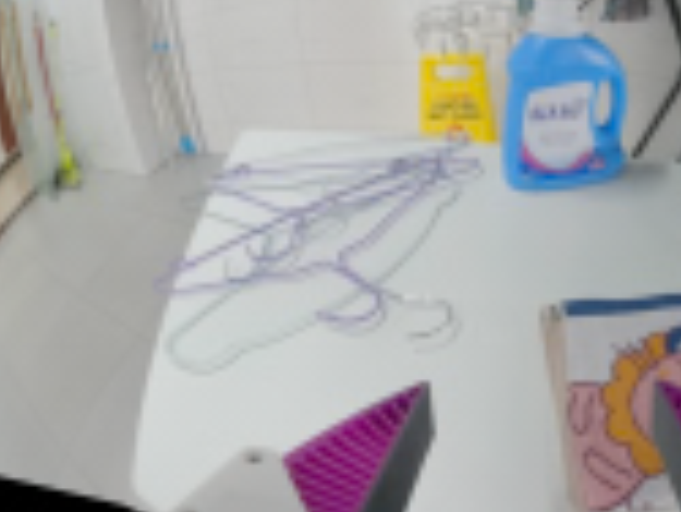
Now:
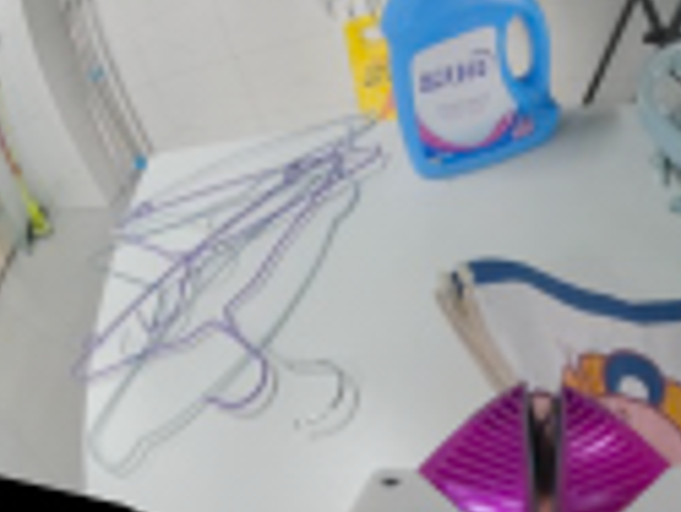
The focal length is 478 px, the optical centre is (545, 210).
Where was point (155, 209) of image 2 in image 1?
[253, 172]
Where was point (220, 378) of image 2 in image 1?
[332, 303]
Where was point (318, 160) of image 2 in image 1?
[422, 161]
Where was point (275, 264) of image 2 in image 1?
[386, 229]
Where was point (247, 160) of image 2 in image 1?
[352, 150]
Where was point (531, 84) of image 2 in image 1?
[607, 132]
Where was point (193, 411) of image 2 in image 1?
[300, 325]
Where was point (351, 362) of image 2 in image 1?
[458, 302]
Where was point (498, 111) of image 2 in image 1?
[581, 147]
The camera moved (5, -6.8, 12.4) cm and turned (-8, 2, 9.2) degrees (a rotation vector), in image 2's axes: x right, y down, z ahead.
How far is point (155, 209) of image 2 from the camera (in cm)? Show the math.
In image 1: (253, 172)
Lens distortion: too large to triangulate
Estimated depth ≈ 46.3 cm
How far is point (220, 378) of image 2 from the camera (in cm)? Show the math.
In image 1: (332, 303)
Lens distortion: too large to triangulate
Estimated depth ≈ 28.6 cm
